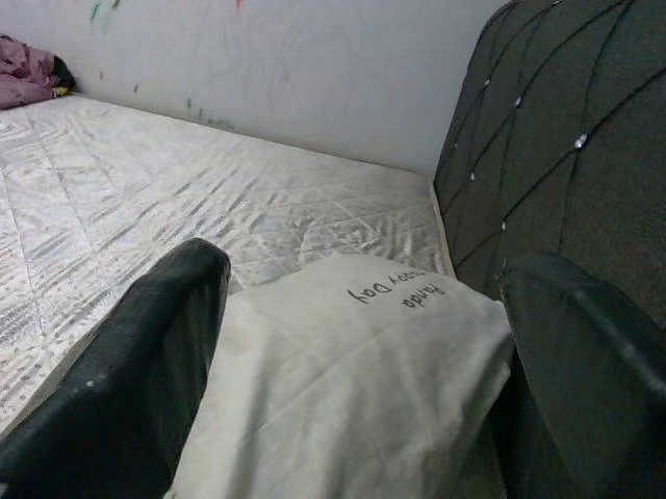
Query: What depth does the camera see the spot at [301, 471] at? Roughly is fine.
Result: Approx. 30 centimetres.
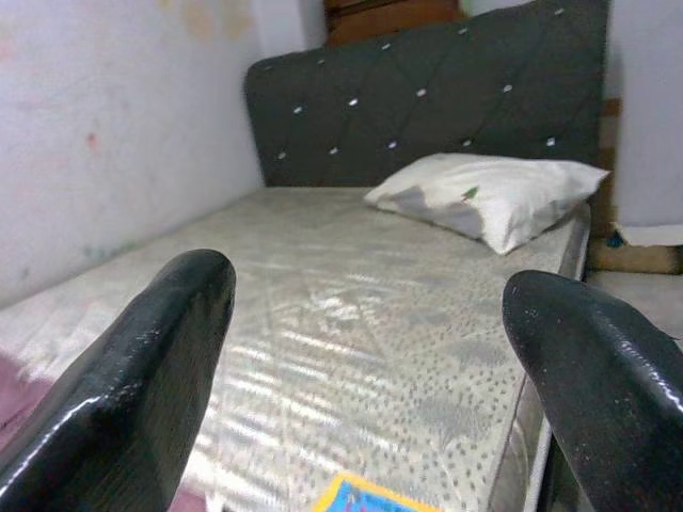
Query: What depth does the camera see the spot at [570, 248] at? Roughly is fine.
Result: Approx. 103 centimetres.
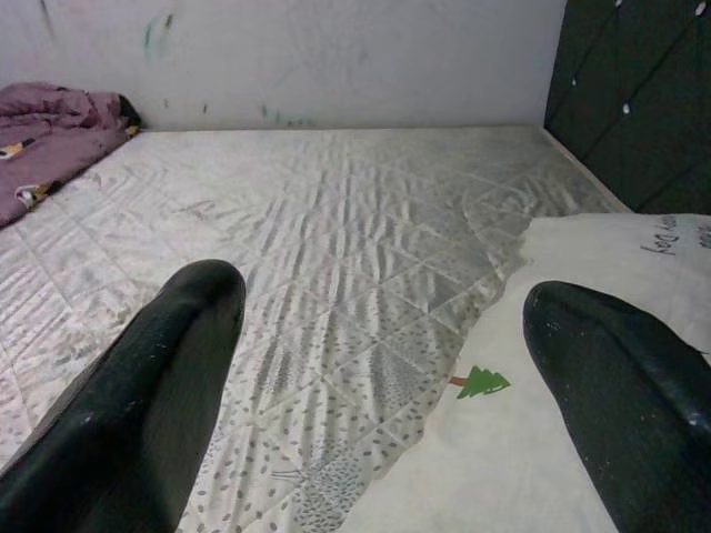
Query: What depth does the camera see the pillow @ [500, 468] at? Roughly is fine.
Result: Approx. 33 centimetres.
